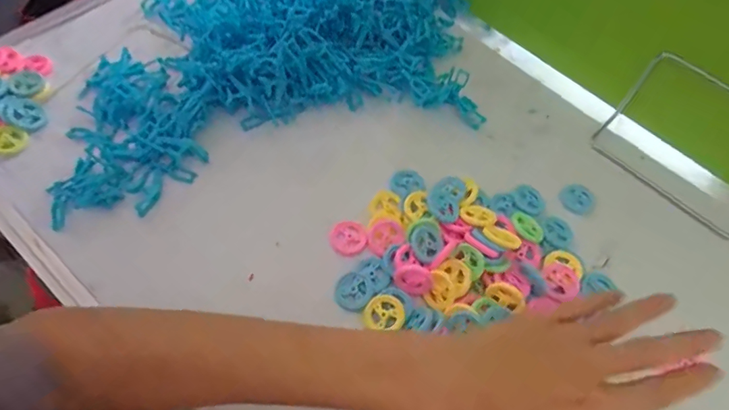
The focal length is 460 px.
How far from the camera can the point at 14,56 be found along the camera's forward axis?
45.4 centimetres

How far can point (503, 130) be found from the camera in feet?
1.474

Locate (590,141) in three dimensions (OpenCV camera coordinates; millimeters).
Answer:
(220, -62, 446)

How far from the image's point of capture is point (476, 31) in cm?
51.9

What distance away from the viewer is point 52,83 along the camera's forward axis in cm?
43.9

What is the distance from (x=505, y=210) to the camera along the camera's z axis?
39.6cm

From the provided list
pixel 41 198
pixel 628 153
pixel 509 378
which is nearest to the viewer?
pixel 509 378

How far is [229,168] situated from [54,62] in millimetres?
212

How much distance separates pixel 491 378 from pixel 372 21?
1.162 ft

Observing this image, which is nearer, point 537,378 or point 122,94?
point 537,378

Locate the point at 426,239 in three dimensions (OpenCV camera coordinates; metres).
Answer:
(0.049, 0.027, 0.357)

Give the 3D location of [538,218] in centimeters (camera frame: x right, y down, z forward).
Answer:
(14.9, 1.2, 39.1)

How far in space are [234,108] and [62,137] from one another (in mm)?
157

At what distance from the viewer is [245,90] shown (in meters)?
0.417

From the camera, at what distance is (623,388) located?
0.812 feet

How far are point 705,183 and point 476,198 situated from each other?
21.9 cm

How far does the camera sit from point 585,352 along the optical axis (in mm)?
257

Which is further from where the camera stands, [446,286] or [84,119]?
[84,119]

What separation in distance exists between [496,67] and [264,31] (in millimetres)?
241

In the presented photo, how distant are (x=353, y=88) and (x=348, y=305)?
20.7 centimetres

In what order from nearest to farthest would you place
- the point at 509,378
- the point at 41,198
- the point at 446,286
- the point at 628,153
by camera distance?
1. the point at 509,378
2. the point at 446,286
3. the point at 41,198
4. the point at 628,153

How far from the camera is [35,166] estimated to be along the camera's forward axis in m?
0.401

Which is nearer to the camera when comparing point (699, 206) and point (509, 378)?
point (509, 378)
